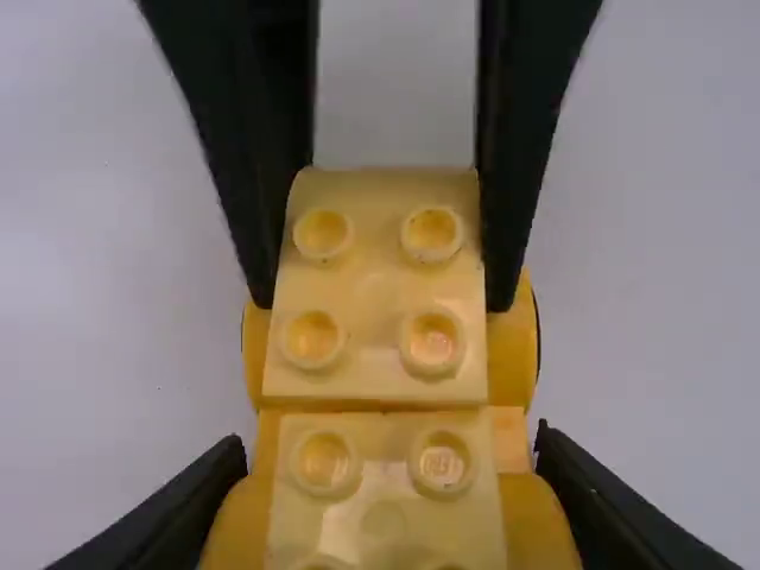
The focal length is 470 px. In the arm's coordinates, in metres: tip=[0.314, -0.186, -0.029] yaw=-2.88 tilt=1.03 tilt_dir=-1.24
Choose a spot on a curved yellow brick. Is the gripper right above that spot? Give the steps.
Curved yellow brick: at (374, 286)
Going straight down, the gripper lands at: (392, 457)
Error right in the image ~ 0.002 m
Error up in the image ~ 0.017 m
Image right, in the arm's axes = (cos(yaw), sin(yaw)) = (cos(-2.88), sin(-2.88)) = (-0.966, -0.259)
Image up, in the arm's axes = (-sin(yaw), cos(yaw)) = (0.259, -0.966)
Move = error right * image right + error up * image up = 0.002 * (-0.966, -0.259) + 0.017 * (0.259, -0.966) = (0.002, -0.017) m
New position = tip + move = (0.314, -0.186) + (0.002, -0.017) = (0.316, -0.203) m
Length of the move = sqrt(0.002**2 + (-0.017)**2) = 0.017 m
Lined up (within 0.02 m)? 0.017 < 0.02, so yes
